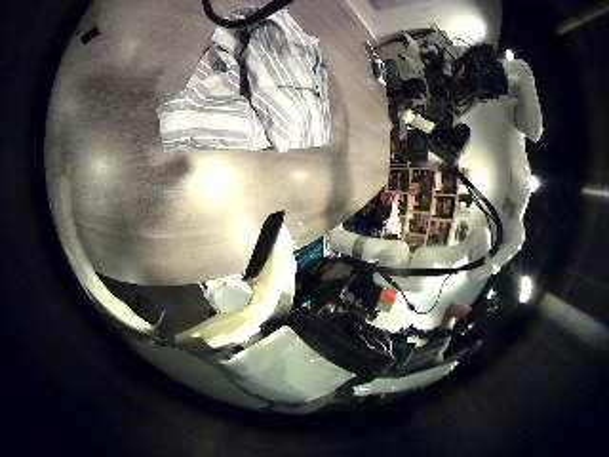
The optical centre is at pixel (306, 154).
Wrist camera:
**Question:** What's the distance to the point at (337,65) from the camera position? [centimetres] Reply in plain English.
**Answer:** It's 47.7 cm away.

**Question:** For this photo, is the point at (330,219) or the point at (351,117) closer to the camera? Reply in plain English.
**Answer:** The point at (330,219), by the look of it.

**Question:** Which one's nearer, the point at (347,75) or the point at (278,172)? Reply in plain English.
**Answer:** Pretty sure it's the point at (278,172).

**Question:** How far is the point at (351,63) from where the picture was taken? [centimetres] Reply in plain English.
**Answer:** It's roughly 56.1 cm from the lens.

